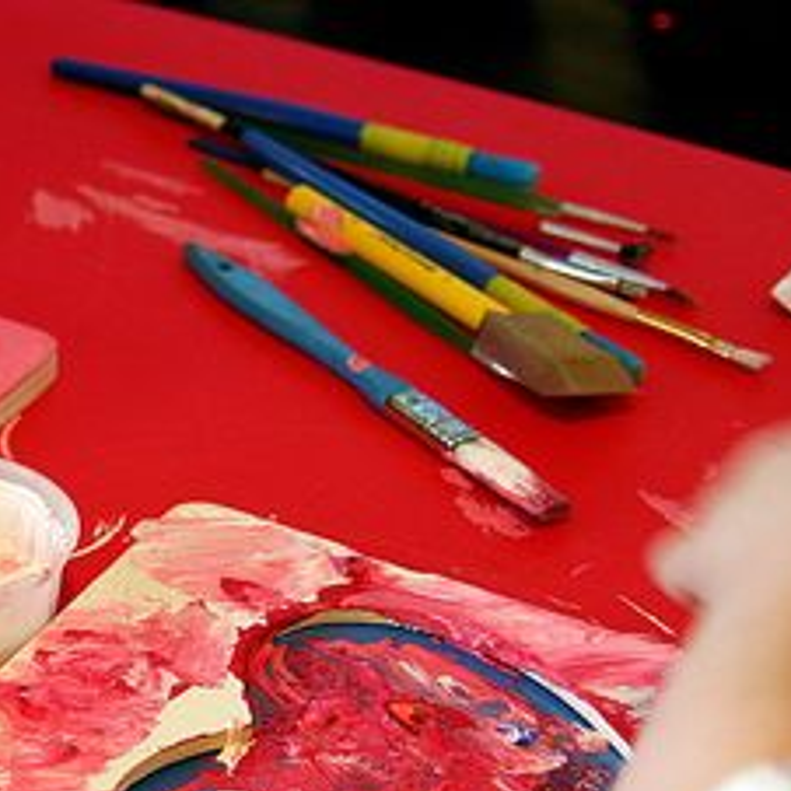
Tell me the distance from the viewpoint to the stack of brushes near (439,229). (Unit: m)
It's roughly 1.033m from the lens.
